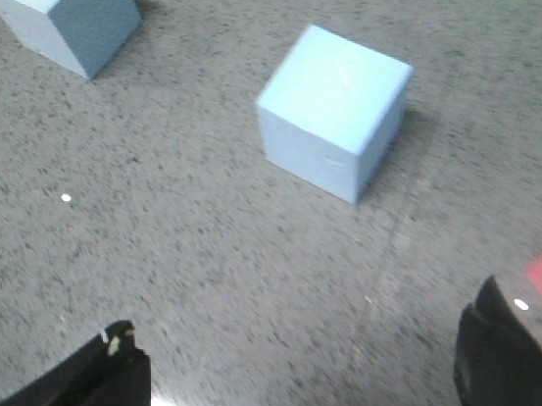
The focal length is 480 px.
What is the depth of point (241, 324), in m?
0.26
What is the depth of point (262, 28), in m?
0.34
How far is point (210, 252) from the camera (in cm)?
27.5
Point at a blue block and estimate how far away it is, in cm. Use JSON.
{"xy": [332, 104], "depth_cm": 23.8}
